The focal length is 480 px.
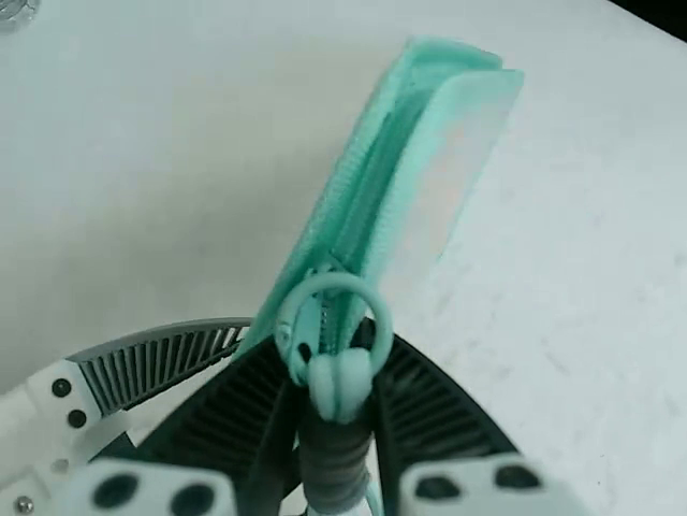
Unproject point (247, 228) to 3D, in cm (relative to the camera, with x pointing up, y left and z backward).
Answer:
(2.2, 7.8, -35.2)

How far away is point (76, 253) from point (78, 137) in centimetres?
9.0

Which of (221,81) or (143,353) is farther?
(221,81)

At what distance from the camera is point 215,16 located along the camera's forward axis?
389 mm

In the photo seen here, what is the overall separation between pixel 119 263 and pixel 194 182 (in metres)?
0.08

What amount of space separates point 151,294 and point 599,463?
0.33m

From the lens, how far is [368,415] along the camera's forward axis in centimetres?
11.0

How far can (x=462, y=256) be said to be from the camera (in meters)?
0.35

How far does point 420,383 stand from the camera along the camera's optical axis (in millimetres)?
108

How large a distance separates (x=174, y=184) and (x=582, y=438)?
33.8 centimetres

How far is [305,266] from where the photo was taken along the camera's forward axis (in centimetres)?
13.0

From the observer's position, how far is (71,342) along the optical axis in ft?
1.09

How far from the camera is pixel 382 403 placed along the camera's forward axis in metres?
0.10

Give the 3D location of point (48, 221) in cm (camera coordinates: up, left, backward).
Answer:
(2.6, 22.1, -35.1)

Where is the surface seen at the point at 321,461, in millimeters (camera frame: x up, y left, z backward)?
(-47, 8, -113)

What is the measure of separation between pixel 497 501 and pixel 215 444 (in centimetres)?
5.0

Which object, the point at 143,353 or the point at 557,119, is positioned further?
the point at 557,119

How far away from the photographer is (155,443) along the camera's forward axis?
90mm

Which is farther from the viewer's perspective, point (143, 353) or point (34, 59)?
point (34, 59)

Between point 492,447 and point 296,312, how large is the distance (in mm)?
52

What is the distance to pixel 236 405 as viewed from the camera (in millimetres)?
100
